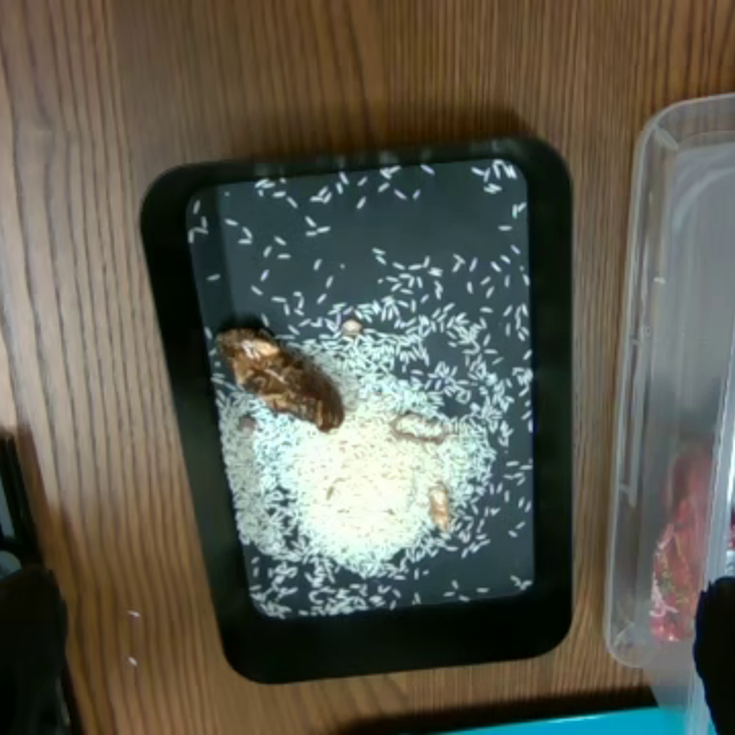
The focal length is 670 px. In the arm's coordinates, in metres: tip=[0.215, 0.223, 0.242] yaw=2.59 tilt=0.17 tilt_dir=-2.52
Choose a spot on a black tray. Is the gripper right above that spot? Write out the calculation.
Black tray: at (511, 625)
Where the gripper would land: (351, 290)
Error right in the picture ~ 0.095 m
Error up in the picture ~ -0.201 m
Picture right, in the arm's axes = (cos(yaw), sin(yaw)) = (cos(2.59), sin(2.59)) = (-0.852, 0.524)
Picture up, in the arm's axes = (-sin(yaw), cos(yaw)) = (-0.524, -0.852)
Move = error right * picture right + error up * picture up = 0.095 * (-0.852, 0.524) + (-0.201) * (-0.524, -0.852) = (0.024, 0.221) m
Target = tip + move = (0.215, 0.223) + (0.024, 0.221) = (0.239, 0.444) m
Distance to move = sqrt(0.024**2 + 0.221**2) = 0.222 m
Lined up (within 0.02 m)? 0.222 >= 0.02, so no
